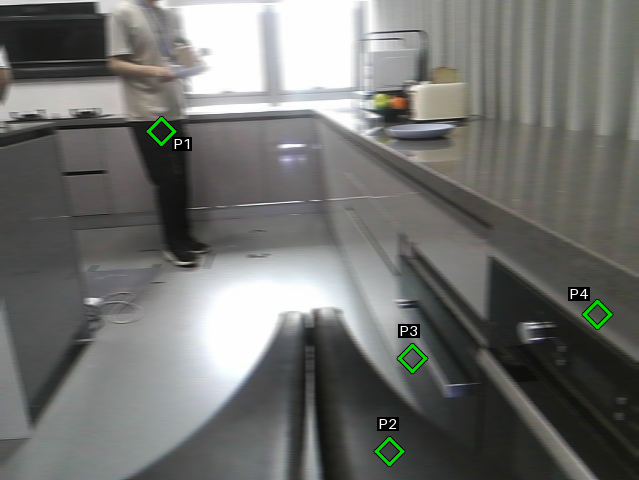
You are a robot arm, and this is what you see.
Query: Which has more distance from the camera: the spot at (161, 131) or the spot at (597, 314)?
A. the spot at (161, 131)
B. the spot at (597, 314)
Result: A
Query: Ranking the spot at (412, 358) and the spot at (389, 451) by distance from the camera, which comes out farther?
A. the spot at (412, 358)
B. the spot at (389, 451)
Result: A
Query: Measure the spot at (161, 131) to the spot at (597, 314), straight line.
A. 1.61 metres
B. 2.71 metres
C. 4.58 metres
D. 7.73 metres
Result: B
